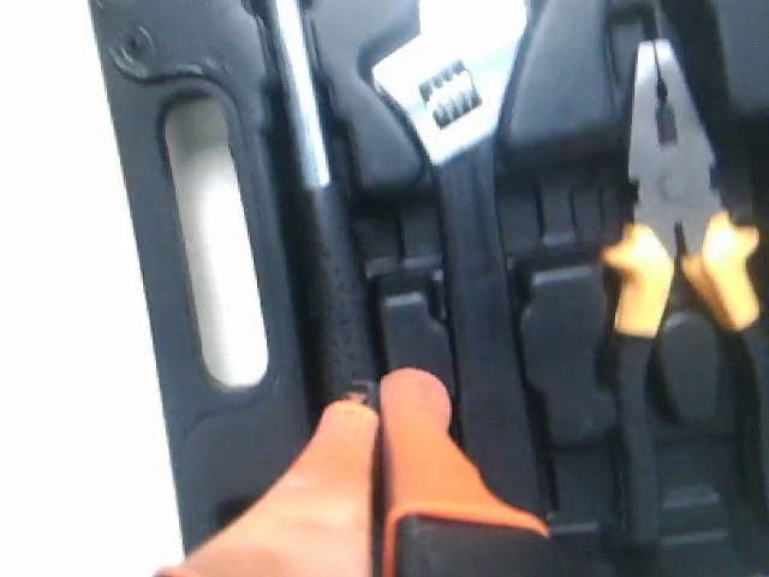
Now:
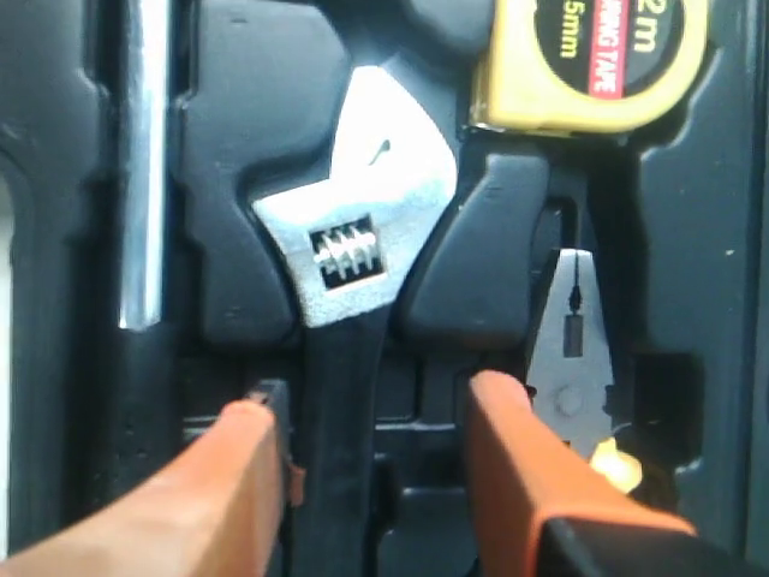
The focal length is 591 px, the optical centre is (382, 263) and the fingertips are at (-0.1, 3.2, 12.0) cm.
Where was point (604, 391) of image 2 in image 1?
[707, 169]
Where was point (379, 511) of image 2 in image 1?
[518, 303]
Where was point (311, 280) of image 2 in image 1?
[428, 125]
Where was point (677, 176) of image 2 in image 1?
out of view
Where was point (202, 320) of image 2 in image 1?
[357, 173]
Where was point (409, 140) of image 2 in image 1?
out of view
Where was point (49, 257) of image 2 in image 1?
[253, 146]
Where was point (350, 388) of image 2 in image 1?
[475, 205]
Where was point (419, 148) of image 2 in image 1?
out of view
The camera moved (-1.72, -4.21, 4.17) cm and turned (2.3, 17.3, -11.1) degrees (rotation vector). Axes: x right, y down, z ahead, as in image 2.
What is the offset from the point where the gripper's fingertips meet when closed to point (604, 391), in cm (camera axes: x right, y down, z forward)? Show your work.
Same point in image 1: (707, 169)
Lens distortion: small
Corrected for the turn = (707, 169) rotated by (-2.3, -17.3, 11.1) degrees = (511, 243)
Shift in y = 243 − 391 = -148 px
Pixels from centre = 243 − 263 = -20 px
Depth = (focal length × move down − pixels from centre × move ahead) ÷ shift = (591 × (-4.21) − (-20) × 4.17) ÷ (-148) = (-2488.11 − (-83.4)) ÷ (-148) = -2404.71 ÷ (-148) = 16.2 cm
Right of the camera = (x − centre x) × depth ÷ focal length = (604 − 382) × 16.2 ÷ 591 = 6.1 cm
Down from the camera = (y − centre y) × depth ÷ focal length = (391 − 263) × 16.2 ÷ 591 = 3.5 cm
From the fingertips = (right, down, depth) − fingertips = (6.1, 3.5, 16.2) − (-0.1, 3.2, 12.0) = (6.2, 0.3, 4.2) cm
Between the fingers? no
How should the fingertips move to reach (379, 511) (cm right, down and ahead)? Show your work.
Same point in image 1: (518, 303)
Lens distortion: small
Corrected for the turn = (518, 303) rotated by (-2.3, -17.3, 11.1) degrees = (326, 334)
Shift in y = 334 − 511 = -177 px
Pixels from centre = 334 − 263 = 71 px
Depth = (focal length × move down − pixels from centre × move ahead) ÷ shift = (591 × (-4.21) − 71 × 4.17) ÷ (-177) = (-2488.11 − 296.07) ÷ (-177) = -2784.18 ÷ (-177) = 15.7 cm
Right of the camera = (x − centre x) × depth ÷ focal length = (379 − 382) × 15.7 ÷ 591 = -0.1 cm
Down from the camera = (y − centre y) × depth ÷ focal length = (511 − 263) × 15.7 ÷ 591 = 6.6 cm
From the fingertips = (right, down, depth) − fingertips = (-0.1, 6.6, 15.7) − (-0.1, 3.2, 12.0) = (0.0, 3.4, 3.7) cm
Between the fingers? no
